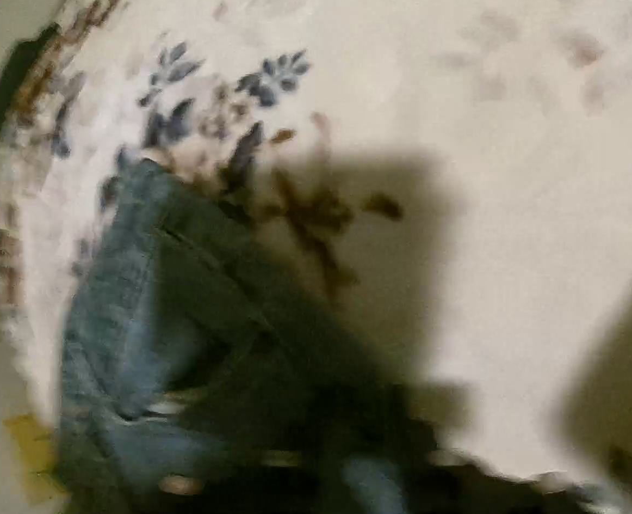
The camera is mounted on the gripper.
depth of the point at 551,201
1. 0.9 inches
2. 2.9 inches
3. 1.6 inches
2
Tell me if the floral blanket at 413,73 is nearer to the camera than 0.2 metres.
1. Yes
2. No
1
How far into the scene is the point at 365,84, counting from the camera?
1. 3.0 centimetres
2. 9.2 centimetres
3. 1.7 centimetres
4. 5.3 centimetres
2
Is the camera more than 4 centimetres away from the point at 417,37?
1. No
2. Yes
2
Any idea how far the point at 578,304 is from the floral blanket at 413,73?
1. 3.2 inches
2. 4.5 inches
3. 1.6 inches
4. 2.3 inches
1
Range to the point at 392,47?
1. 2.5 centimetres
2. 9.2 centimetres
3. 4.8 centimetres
2
